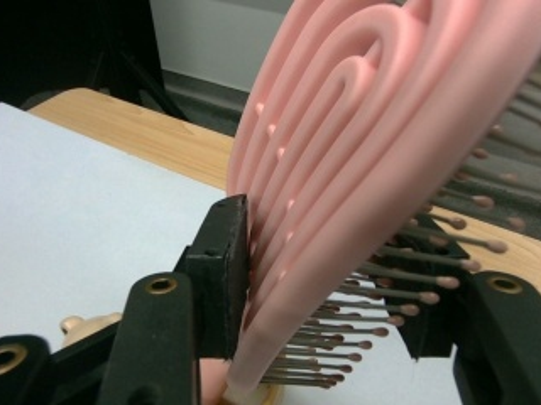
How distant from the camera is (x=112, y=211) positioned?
314mm

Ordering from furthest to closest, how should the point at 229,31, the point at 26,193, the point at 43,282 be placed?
the point at 229,31 > the point at 26,193 > the point at 43,282

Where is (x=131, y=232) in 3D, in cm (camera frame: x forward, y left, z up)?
(29.7, 11.2, -2.4)

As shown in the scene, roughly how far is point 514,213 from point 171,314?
138.8 centimetres

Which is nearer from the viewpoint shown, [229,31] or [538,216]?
[538,216]

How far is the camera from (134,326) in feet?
0.200

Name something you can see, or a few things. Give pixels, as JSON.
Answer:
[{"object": "brush", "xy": [362, 152]}]

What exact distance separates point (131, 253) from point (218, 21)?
1.289m

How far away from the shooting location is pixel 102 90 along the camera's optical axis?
4.596 feet

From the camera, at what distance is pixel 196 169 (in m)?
0.384

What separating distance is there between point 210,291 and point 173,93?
171.1 cm

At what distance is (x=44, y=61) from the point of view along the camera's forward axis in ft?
4.245

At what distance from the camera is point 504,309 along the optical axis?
6.4cm

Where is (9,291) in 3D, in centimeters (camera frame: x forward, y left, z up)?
(25.9, 18.3, -6.2)

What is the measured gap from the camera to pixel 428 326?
8.0cm

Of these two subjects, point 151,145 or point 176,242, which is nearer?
point 176,242

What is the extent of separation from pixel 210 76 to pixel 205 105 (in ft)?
0.415

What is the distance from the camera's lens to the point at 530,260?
301mm
